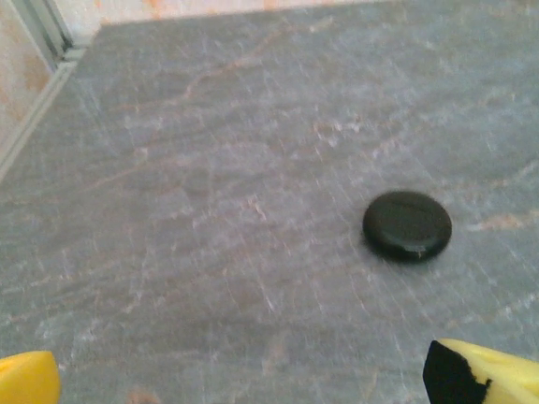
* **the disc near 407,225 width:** 5 cm
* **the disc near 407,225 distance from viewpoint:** 21 cm
